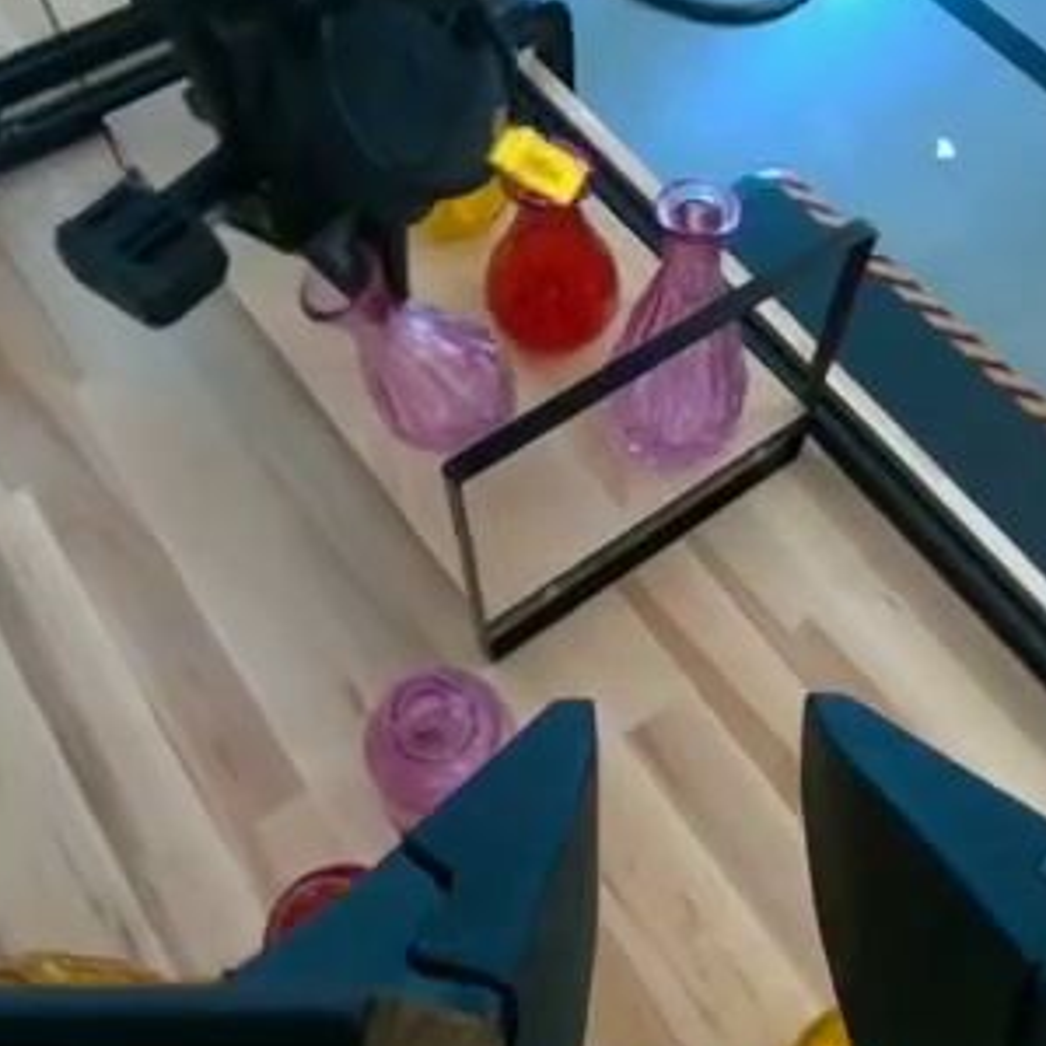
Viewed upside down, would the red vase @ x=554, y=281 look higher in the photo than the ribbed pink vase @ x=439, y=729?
no
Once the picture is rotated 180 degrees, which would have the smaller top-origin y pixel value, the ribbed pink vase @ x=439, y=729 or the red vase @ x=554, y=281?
the ribbed pink vase
